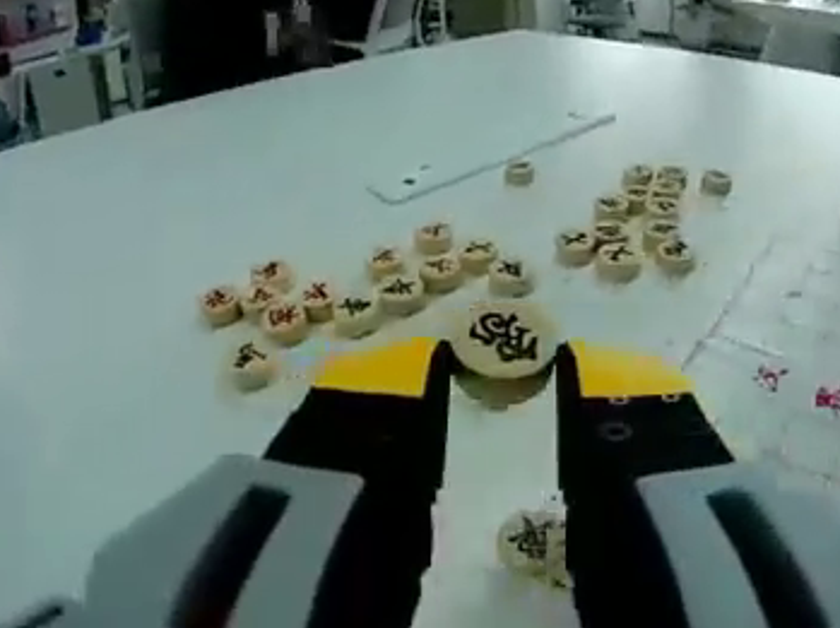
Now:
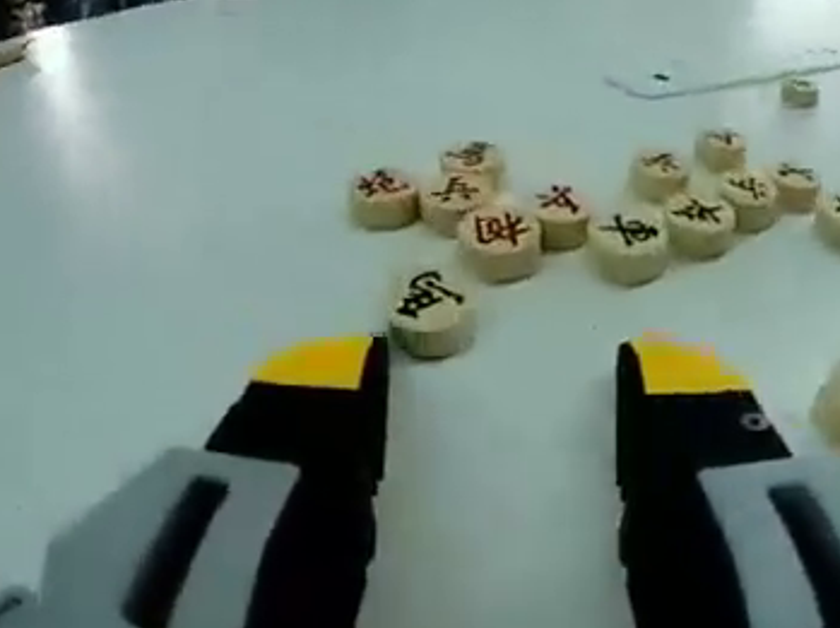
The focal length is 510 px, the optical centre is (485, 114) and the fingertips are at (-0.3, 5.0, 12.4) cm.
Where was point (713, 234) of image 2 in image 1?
[405, 302]
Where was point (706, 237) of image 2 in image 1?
[400, 304]
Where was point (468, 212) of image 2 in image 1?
[265, 309]
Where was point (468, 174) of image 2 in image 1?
[266, 285]
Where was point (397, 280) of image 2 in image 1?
[232, 354]
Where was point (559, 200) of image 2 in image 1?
[316, 294]
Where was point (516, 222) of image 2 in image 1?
[291, 311]
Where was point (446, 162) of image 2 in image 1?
[254, 278]
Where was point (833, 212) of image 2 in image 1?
[497, 273]
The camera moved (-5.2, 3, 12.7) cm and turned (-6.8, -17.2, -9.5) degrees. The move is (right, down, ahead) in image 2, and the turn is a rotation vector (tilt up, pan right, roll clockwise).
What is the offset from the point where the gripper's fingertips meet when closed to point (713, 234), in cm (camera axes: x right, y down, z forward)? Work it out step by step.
Match in image 1: (405, 302)
Lens distortion: too large to triangulate
Depth by eye ≈ 15.8 cm
Right of the camera ≈ 7.8 cm
Down from the camera ≈ 4.1 cm
From the fingertips = (right, down, depth) - fingertips = (7.8, 4.1, 15.8) - (-0.3, 5.0, 12.4) = (8.1, -0.9, 3.4) cm
Would closing now pinch that exact spot? no
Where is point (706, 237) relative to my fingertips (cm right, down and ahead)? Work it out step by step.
Match in image 1: (400, 304)
Lens distortion: too large to triangulate
Depth by eye ≈ 15.9 cm
Right of the camera ≈ 7.5 cm
Down from the camera ≈ 4.2 cm
From the fingertips = (right, down, depth) - fingertips = (7.5, 4.2, 15.9) - (-0.3, 5.0, 12.4) = (7.8, -0.8, 3.5) cm
Would closing now pinch that exact spot? no
